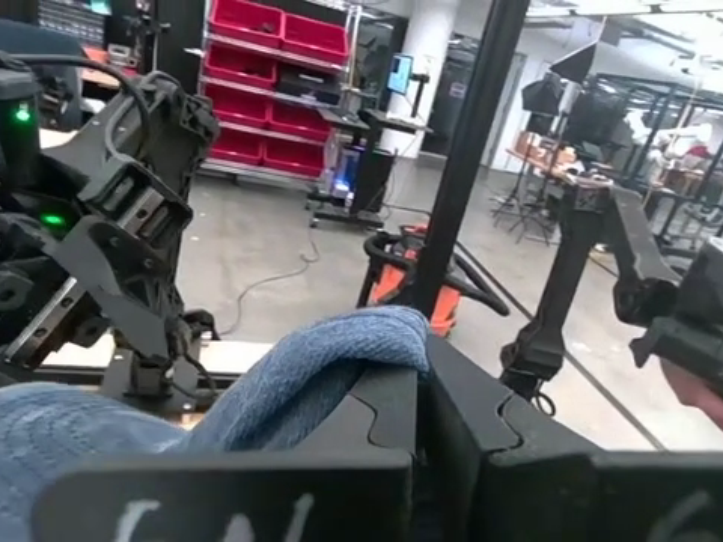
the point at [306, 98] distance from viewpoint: 4.66 m
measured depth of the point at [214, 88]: 4.60 m
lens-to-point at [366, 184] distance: 4.46 m
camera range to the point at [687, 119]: 4.76 m
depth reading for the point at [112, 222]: 0.26 m
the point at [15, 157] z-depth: 0.28 m
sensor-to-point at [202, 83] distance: 4.56 m
